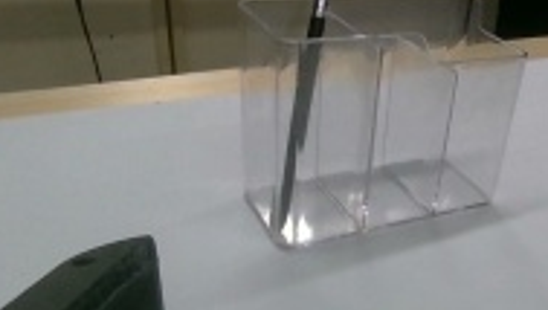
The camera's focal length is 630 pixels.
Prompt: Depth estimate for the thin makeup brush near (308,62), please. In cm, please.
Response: 25.3 cm.

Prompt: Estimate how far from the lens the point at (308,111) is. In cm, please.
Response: The depth is 26.3 cm.

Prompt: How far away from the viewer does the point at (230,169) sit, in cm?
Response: It's 36.4 cm away.

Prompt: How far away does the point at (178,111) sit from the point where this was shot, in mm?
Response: The point at (178,111) sits about 428 mm away.

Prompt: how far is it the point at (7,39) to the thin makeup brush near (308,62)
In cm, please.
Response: Estimated: 131.7 cm.

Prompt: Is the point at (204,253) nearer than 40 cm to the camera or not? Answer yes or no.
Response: Yes.

